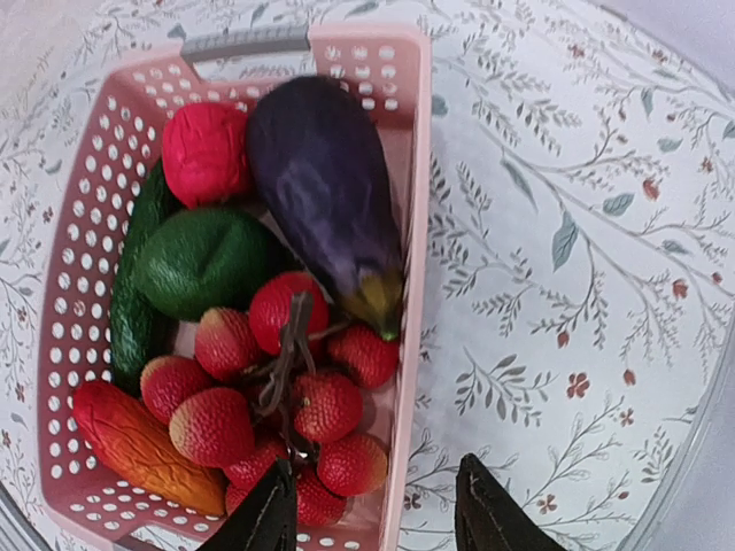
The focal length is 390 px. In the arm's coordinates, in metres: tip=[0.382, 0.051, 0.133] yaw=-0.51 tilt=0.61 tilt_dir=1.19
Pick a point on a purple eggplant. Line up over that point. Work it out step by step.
Purple eggplant: pixel (315, 148)
Going straight down, the gripper lands at: (393, 400)
Error right in the picture ≈ -0.031 m
Error up in the picture ≈ 0.125 m
Picture right, in the arm's axes = (cos(yaw), sin(yaw)) = (cos(-0.51), sin(-0.51)) = (0.873, -0.488)
Picture up, in the arm's axes = (-sin(yaw), cos(yaw)) = (0.488, 0.873)
Move = error right × picture right + error up × picture up = -0.031 × (0.873, -0.488) + 0.125 × (0.488, 0.873) = (0.034, 0.124) m
Target = tip + move = (0.382, 0.051) + (0.034, 0.124) = (0.416, 0.175) m
Length of the move = √(0.034² + 0.124²) = 0.129 m
Lined up before the move (within 0.02 m)? 0.129 ≥ 0.02, so no
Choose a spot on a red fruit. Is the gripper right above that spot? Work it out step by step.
Red fruit: pixel (353, 464)
Going straight down, the gripper lands at: (393, 400)
Error right in the picture ≈ -0.018 m
Error up in the picture ≈ -0.027 m
Picture right, in the arm's axes = (cos(yaw), sin(yaw)) = (cos(-0.51), sin(-0.51)) = (0.873, -0.488)
Picture up, in the arm's axes = (-sin(yaw), cos(yaw)) = (0.488, 0.873)
Move = error right × picture right + error up × picture up = -0.018 × (0.873, -0.488) + (-0.027) × (0.488, 0.873) = (-0.029, -0.015) m
Target = tip + move = (0.382, 0.051) + (-0.029, -0.015) = (0.353, 0.036) m
Length of the move = √((-0.029)² + (-0.015)²) = 0.033 m
Lined up (within 0.02 m)? 0.033 ≥ 0.02, so no
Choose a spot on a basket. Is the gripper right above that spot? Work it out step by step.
Basket: pixel (381, 62)
Going straight down, the gripper lands at: (393, 400)
Error right in the picture ≈ 0.002 m
Error up in the picture ≈ 0.179 m
Picture right, in the arm's axes = (cos(yaw), sin(yaw)) = (cos(-0.51), sin(-0.51)) = (0.873, -0.488)
Picture up, in the arm's axes = (-sin(yaw), cos(yaw)) = (0.488, 0.873)
Move = error right × picture right + error up × picture up = 0.002 × (0.873, -0.488) + 0.179 × (0.488, 0.873) = (0.089, 0.155) m
Target = tip + move = (0.382, 0.051) + (0.089, 0.155) = (0.471, 0.206) m
Length of the move = √(0.089² + 0.155²) = 0.179 m
Lined up (within 0.02 m)? 0.179 ≥ 0.02, so no
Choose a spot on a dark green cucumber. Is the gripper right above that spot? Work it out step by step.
Dark green cucumber: pixel (139, 327)
Going straight down, the gripper lands at: (393, 400)
Error right in the picture ≈ -0.151 m
Error up in the picture ≈ 0.040 m
Picture right, in the arm's axes = (cos(yaw), sin(yaw)) = (cos(-0.51), sin(-0.51)) = (0.873, -0.488)
Picture up, in the arm's axes = (-sin(yaw), cos(yaw)) = (0.488, 0.873)
Move = error right × picture right + error up × picture up = -0.151 × (0.873, -0.488) + 0.040 × (0.488, 0.873) = (-0.112, 0.109) m
Target = tip + move = (0.382, 0.051) + (-0.112, 0.109) = (0.270, 0.160) m
Length of the move = √((-0.112)² + 0.109²) = 0.156 m
Lined up (within 0.02 m)? 0.156 ≥ 0.02, so no
